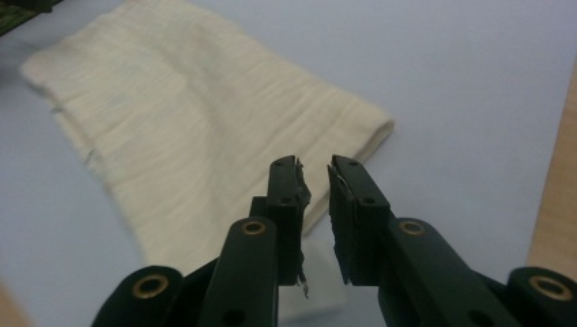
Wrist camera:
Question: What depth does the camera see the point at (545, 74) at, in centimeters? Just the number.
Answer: 18.0

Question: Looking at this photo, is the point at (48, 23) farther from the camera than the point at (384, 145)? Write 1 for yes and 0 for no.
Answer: 1

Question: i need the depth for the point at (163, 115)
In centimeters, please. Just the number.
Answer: 21.0

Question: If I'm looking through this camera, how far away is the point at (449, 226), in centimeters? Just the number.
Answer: 13.7

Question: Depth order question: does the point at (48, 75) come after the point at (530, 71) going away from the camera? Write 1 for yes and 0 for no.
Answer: 1

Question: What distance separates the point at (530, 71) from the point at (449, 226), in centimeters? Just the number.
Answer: 12.4

